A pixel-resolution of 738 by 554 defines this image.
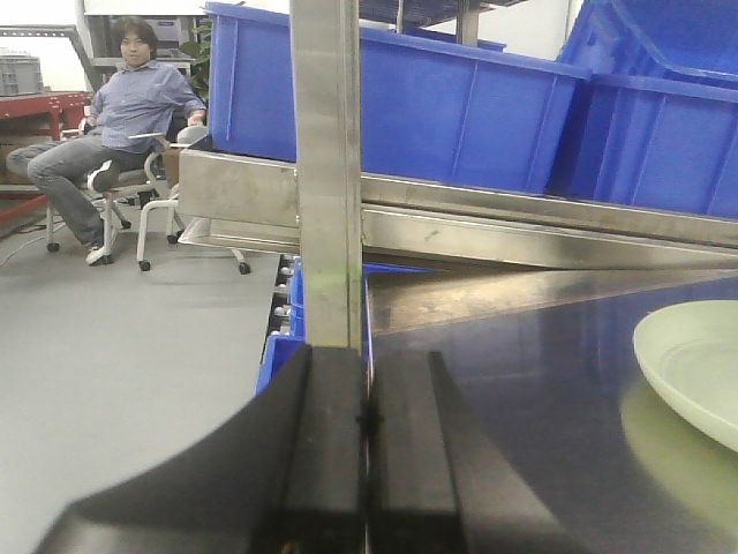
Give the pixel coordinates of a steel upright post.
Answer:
(329, 173)

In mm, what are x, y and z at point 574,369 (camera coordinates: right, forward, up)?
(166, 435, -90)

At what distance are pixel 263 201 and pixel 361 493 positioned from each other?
0.61 meters

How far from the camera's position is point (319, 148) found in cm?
59.8

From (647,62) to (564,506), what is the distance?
2.335ft

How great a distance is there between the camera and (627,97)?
2.316ft

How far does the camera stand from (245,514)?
6.2 centimetres

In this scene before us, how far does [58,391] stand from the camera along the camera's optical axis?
7.032 ft

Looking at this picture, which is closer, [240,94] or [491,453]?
[491,453]

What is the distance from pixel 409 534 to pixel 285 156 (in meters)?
0.66

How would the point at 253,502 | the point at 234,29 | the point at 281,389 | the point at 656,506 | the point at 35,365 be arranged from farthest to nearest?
the point at 35,365 > the point at 234,29 > the point at 656,506 > the point at 281,389 > the point at 253,502

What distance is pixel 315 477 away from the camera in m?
0.08

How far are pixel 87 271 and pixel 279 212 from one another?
3.06 meters

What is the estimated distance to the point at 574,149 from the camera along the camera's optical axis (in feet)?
2.58

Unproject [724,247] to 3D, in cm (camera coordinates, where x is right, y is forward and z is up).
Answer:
(45.1, 70.2, 0.5)

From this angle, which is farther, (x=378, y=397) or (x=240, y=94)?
(x=240, y=94)

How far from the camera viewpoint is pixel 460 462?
0.08m

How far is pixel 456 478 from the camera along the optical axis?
0.247 ft
